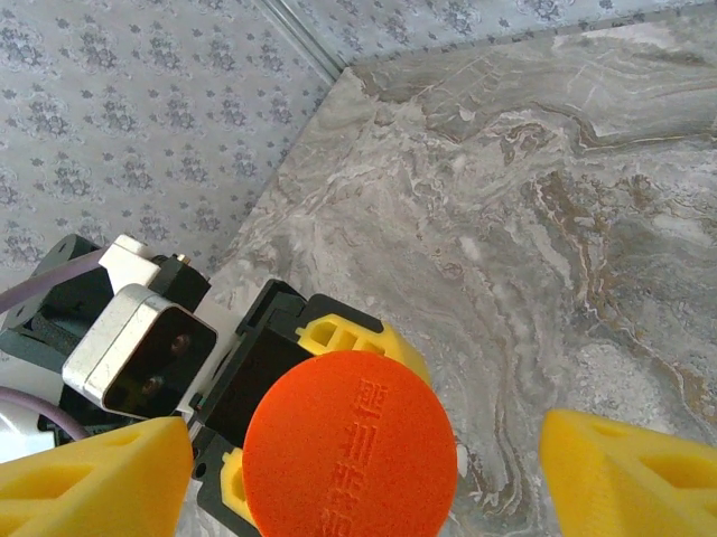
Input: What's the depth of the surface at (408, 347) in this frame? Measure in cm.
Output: 19.1 cm
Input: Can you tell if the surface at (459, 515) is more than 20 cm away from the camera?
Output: yes
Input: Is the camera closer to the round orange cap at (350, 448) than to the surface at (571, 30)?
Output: yes
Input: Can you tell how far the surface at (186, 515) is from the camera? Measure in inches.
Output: 18.6 in
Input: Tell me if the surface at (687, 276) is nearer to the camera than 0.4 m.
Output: yes
